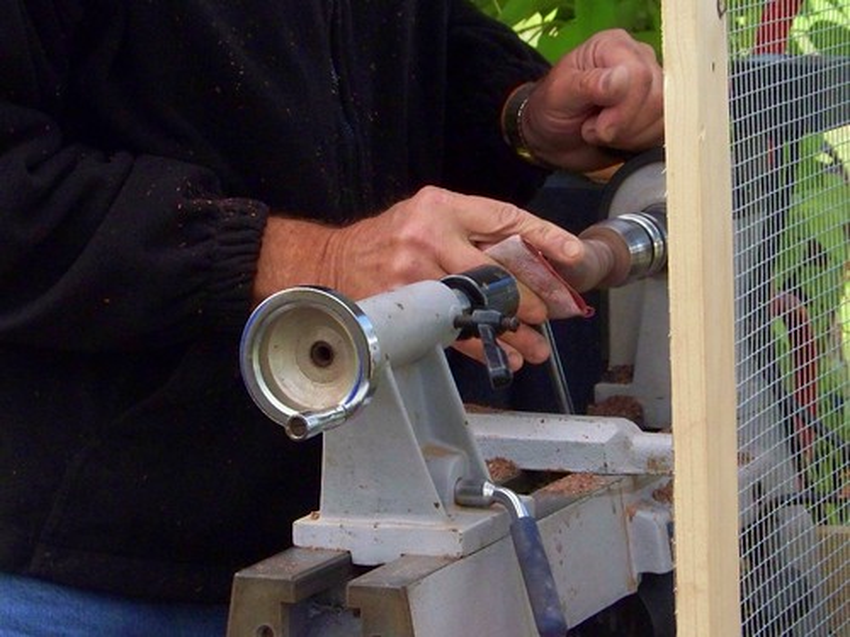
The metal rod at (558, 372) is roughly 0.01 m across.
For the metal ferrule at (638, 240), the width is 0.05 m.
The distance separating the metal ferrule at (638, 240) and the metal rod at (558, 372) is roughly 0.19 m.
